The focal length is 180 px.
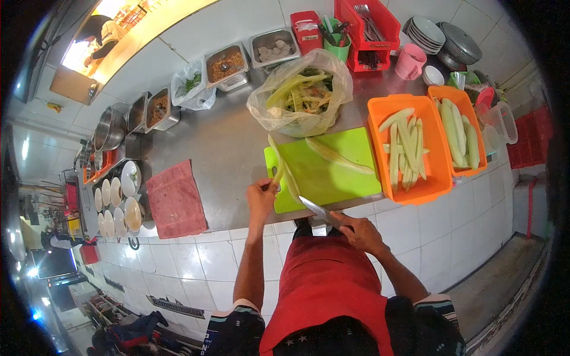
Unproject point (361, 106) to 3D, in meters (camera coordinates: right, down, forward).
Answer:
(0.259, -0.232, 0.515)

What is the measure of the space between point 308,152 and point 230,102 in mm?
354

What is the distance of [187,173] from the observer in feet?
2.009

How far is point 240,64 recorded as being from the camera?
1.863ft

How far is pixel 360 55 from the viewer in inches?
18.33

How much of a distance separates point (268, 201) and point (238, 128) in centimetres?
31.9

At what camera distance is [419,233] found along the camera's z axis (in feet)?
3.917

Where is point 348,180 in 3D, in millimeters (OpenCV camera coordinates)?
(194, 3, 504)

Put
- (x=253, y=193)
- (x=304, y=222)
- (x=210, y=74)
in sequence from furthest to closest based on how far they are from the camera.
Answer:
1. (x=304, y=222)
2. (x=210, y=74)
3. (x=253, y=193)

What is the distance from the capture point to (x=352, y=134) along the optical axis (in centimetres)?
51.1

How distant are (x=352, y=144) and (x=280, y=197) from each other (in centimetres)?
26.8

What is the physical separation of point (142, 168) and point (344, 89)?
34.22 inches

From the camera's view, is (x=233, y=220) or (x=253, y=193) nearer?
(x=253, y=193)

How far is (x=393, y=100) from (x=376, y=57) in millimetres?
217

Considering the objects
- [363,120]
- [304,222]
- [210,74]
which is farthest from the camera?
[304,222]

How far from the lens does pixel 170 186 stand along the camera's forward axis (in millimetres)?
629

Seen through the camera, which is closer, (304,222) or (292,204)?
(292,204)

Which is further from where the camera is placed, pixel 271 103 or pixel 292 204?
pixel 292 204

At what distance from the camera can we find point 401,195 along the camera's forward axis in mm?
469

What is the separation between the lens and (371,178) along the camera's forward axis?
48.9cm

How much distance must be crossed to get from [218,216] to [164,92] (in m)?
0.580

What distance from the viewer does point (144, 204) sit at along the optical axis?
2.403 feet

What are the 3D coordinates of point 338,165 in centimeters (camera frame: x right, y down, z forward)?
(16.6, -4.0, 50.8)
